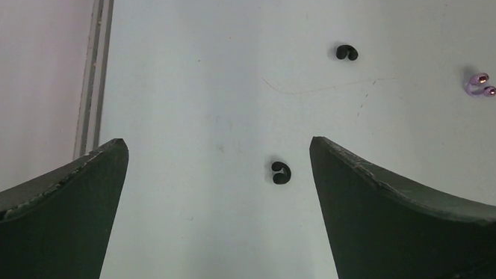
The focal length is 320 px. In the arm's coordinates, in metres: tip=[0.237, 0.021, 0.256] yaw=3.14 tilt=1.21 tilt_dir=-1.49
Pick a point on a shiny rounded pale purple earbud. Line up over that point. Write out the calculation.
Shiny rounded pale purple earbud: pixel (479, 79)
Going straight down, the gripper lands at: (265, 187)
Offset right in the image ≈ 0.253 m
Offset up in the image ≈ 0.114 m
Image right, in the arm's axes = (cos(yaw), sin(yaw)) = (cos(3.14), sin(3.14)) = (-1.000, 0.002)
Image up, in the arm's axes = (-sin(yaw), cos(yaw)) = (-0.002, -1.000)
Move = offset right × image right + offset up × image up = 0.253 × (-1.000, 0.002) + 0.114 × (-0.002, -1.000) = (-0.253, -0.113) m
New position = tip + move = (0.237, 0.021) + (-0.253, -0.113) = (-0.016, -0.092) m
Distance to move = √((-0.253)² + (-0.113)²) = 0.277 m
Lined up to begin with (within 0.02 m)? 0.277 ≥ 0.02, so no
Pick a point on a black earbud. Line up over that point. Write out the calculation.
Black earbud: pixel (281, 177)
Going straight down, the gripper lands at: (265, 187)
Offset right in the image ≈ 0.020 m
Offset up in the image ≈ 0.011 m
Image right, in the arm's axes = (cos(yaw), sin(yaw)) = (cos(3.14), sin(3.14)) = (-1.000, 0.002)
Image up, in the arm's axes = (-sin(yaw), cos(yaw)) = (-0.002, -1.000)
Move = offset right × image right + offset up × image up = 0.020 × (-1.000, 0.002) + 0.011 × (-0.002, -1.000) = (-0.020, -0.011) m
New position = tip + move = (0.237, 0.021) + (-0.020, -0.011) = (0.217, 0.010) m
Distance to move = √((-0.020)² + (-0.011)²) = 0.023 m
Lined up to begin with (within 0.02 m)? 0.023 ≥ 0.02, so no
